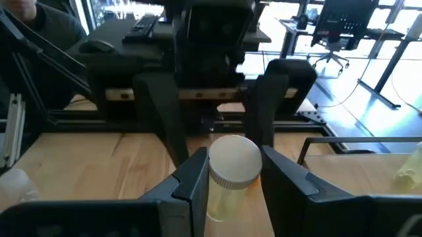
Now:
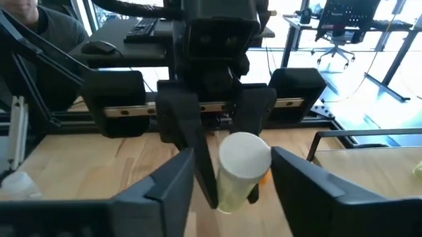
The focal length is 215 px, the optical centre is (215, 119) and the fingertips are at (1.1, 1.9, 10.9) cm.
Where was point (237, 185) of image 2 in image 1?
[227, 190]
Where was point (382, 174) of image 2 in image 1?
[365, 179]
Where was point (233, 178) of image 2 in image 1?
[223, 182]
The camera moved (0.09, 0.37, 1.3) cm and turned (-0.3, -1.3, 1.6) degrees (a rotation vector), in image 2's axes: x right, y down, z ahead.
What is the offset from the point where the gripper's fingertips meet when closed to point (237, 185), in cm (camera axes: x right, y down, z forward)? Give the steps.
Same point in image 1: (227, 190)
Lens distortion: small
Corrected for the turn = (227, 190) rotated by (0.3, 1.3, -1.6) degrees = (234, 188)
Shift in x = 234 − 237 = -3 px, too small to triangulate
Depth ≈ 10.7 cm
Right of the camera = (x − centre x) × depth / focal length = (237 − 215) × 10.7 / 215 = 1.1 cm
Down from the camera = (y − centre y) × depth / focal length = (185 − 119) × 10.7 / 215 = 3.3 cm
Offset = (right, down, depth) − fingertips = (1.1, 3.3, 10.7) − (1.1, 1.9, 10.9) = (0.0, 1.4, -0.2) cm
If I closed now, would that point be between the fingertips? maybe
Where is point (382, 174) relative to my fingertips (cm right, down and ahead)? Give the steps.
Same point in image 1: (365, 179)
Lens distortion: small
Corrected for the turn = (365, 179) rotated by (0.3, 1.3, -1.6) degrees = (374, 174)
Shift in x = 374 − 382 = -8 px, too small to triangulate
Depth ≈ 26.0 cm
Right of the camera ≈ 20.5 cm
Down from the camera ≈ 6.9 cm
Offset = (right, down, depth) − fingertips = (20.5, 6.9, 26.0) − (1.1, 1.9, 10.9) = (19.4, 5.0, 15.1) cm
If I closed now, would that point be between the fingertips? no
